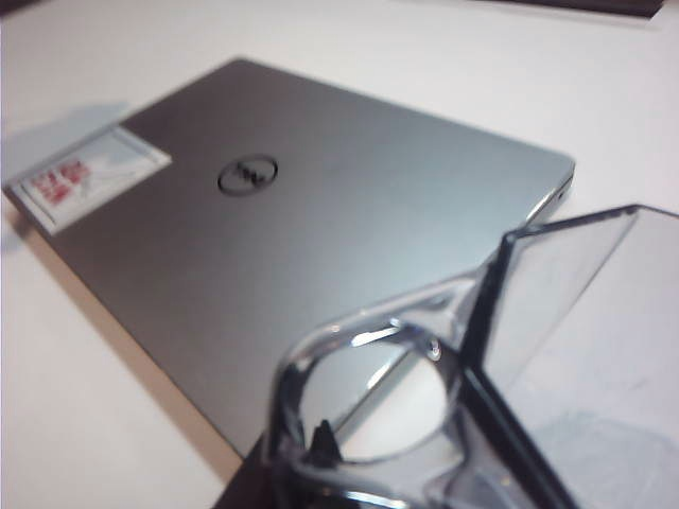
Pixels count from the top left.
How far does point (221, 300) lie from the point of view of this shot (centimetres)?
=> 23.8 centimetres
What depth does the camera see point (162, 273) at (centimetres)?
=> 25.9 centimetres
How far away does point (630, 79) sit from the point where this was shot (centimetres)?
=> 34.6 centimetres
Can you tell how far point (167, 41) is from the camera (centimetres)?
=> 56.3 centimetres
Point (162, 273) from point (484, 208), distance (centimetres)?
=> 17.3 centimetres
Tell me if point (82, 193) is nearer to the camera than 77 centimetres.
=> Yes
